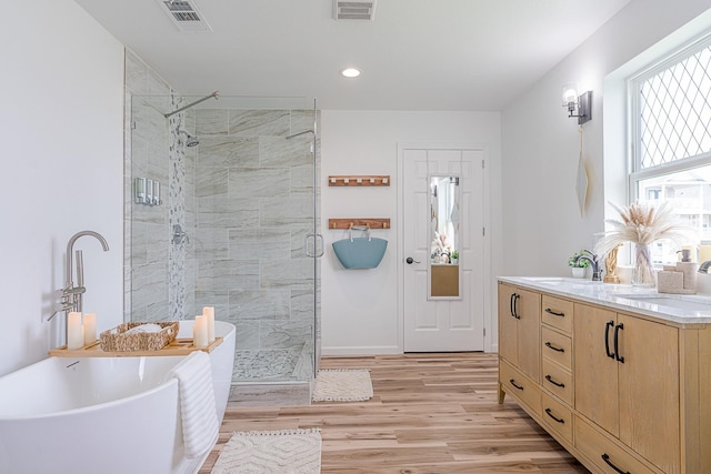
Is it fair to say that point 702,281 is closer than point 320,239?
Yes

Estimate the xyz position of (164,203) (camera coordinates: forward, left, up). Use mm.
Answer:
(3383, 1536, 269)

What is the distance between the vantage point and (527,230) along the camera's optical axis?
373 centimetres

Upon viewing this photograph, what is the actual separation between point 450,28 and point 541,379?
7.03ft

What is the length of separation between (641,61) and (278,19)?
82.2 inches

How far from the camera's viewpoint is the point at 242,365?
3381 mm

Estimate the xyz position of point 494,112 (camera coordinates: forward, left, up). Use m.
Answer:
(4.32, -1.44, 1.28)

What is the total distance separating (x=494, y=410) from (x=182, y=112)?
333 cm

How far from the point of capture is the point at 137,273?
300 cm

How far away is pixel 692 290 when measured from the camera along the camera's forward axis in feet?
6.36

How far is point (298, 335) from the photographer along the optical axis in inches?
143

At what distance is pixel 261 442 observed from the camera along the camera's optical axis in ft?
7.87

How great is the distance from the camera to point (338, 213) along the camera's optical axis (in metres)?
4.20

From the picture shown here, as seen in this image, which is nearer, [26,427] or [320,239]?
[26,427]

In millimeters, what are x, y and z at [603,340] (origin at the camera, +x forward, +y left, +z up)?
(1791, -1060, -441)

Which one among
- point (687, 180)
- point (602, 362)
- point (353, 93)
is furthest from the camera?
point (353, 93)

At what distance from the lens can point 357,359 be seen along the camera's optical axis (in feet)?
13.4

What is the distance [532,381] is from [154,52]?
3260 mm

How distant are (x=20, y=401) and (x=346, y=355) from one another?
9.44 ft

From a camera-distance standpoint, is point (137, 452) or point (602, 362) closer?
point (137, 452)

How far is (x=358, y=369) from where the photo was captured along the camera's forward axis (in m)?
3.77

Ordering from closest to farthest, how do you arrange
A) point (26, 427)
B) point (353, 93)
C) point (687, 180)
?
point (26, 427) < point (687, 180) < point (353, 93)

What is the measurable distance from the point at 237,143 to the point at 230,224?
69cm
